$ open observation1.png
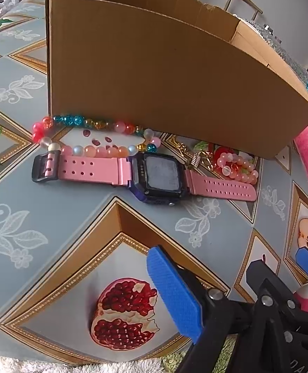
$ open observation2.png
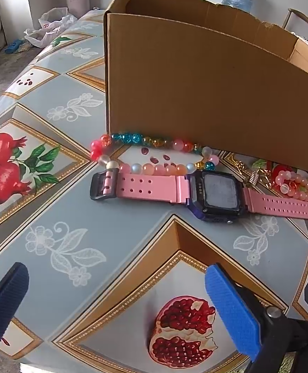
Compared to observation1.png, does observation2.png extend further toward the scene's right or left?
left
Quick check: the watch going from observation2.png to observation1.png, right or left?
left
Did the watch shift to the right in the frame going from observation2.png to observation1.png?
no
